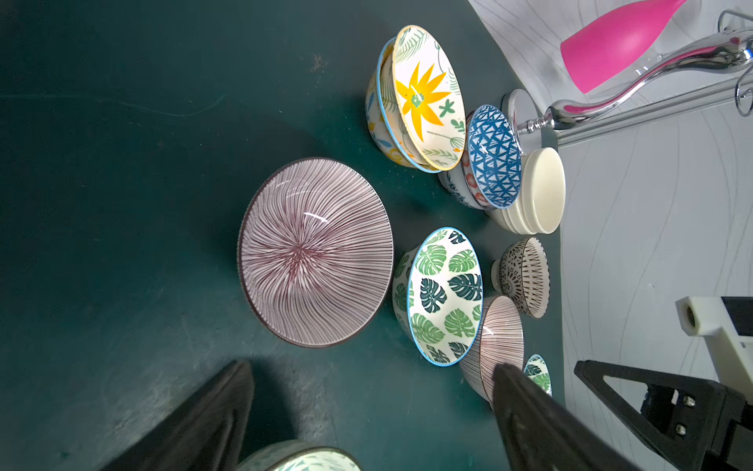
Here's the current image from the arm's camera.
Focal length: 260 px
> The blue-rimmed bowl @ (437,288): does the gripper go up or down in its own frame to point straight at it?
down
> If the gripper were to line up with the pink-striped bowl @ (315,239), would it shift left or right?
left
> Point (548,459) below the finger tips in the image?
yes
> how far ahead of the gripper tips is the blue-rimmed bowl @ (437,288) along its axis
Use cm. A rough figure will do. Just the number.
18
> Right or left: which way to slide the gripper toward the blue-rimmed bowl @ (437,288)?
right
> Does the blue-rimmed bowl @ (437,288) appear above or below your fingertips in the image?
above
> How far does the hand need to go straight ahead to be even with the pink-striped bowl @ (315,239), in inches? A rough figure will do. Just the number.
5
